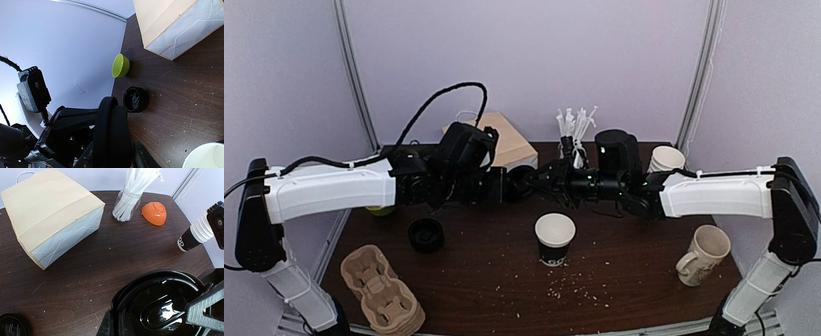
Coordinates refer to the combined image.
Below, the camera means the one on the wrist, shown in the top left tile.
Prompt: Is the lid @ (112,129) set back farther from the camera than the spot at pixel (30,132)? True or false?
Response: False

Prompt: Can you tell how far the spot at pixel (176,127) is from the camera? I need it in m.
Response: It's about 0.258 metres away.

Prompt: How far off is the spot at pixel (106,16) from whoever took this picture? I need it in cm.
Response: Close to 68.1 centimetres.

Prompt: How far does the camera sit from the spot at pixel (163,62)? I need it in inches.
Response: I'd estimate 13.7 inches.

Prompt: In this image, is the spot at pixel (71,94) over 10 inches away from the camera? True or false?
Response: True

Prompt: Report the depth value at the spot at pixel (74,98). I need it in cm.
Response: 65.7 centimetres, roughly.

